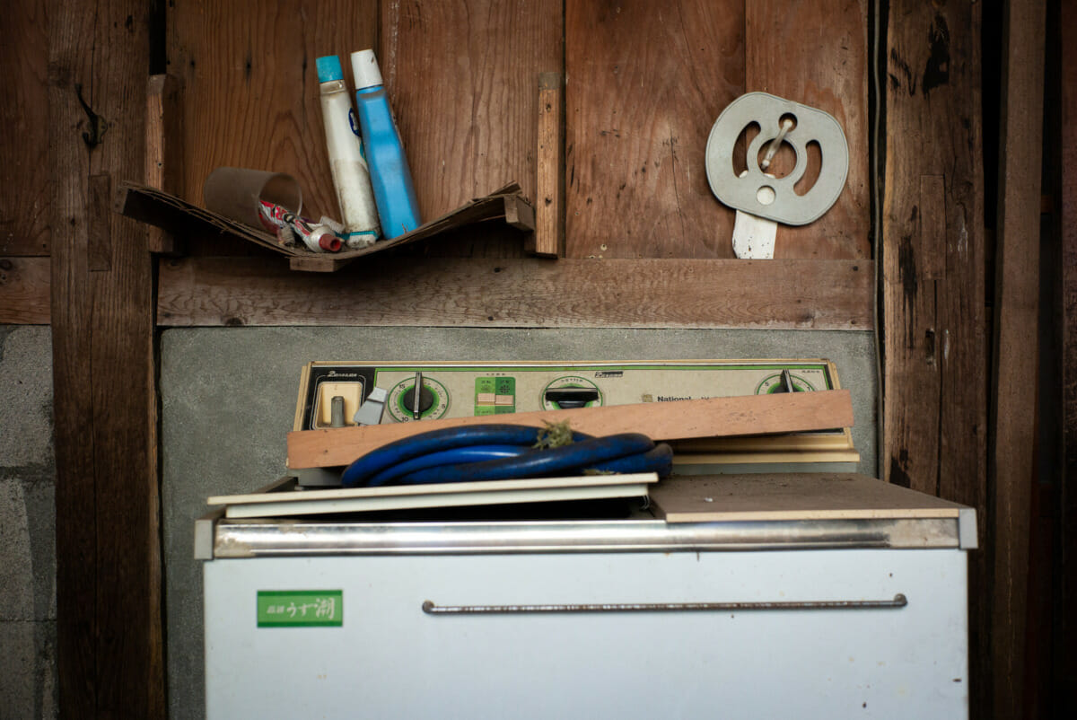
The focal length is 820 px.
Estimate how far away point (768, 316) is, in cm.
103.9
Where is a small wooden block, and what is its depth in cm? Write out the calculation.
Location: (549, 170)
Edge pixels: (547, 256), (551, 73)
Span in the image = √((551 − 547)² + (256 − 73)²) = 183 px
Actual span ≈ 22.6 cm
Distance = focal length × actual span ÷ span in the image = 820 × 22.6 ÷ 183 = 101.3 cm
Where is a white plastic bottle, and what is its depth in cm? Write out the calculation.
Location: (346, 156)
Edge pixels: (328, 55), (364, 247)
Span in the image = √((364 − 328)² + (247 − 55)²) = 195 px
Actual span ≈ 23.4 cm
Distance = focal length × actual span ÷ span in the image = 820 × 23.4 ÷ 195 = 98.4 cm
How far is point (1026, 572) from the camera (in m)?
1.012
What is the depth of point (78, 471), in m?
1.031
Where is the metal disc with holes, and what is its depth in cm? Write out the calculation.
Location: (770, 187)
Edge pixels: (709, 137), (844, 182)
Span in the image = √((844 − 709)² + (182 − 137)²) = 142 px
Actual span ≈ 18.3 cm
Distance = focal length × actual span ÷ span in the image = 820 × 18.3 ÷ 142 = 105.7 cm
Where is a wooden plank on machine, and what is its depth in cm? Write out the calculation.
Location: (607, 425)
Edge pixels: (287, 446), (852, 408)
Span in the image = √((852 − 287)² + (446 − 408)²) = 566 px
Actual span ≈ 53.8 cm
Distance = focal length × actual span ÷ span in the image = 820 × 53.8 ÷ 566 = 77.9 cm
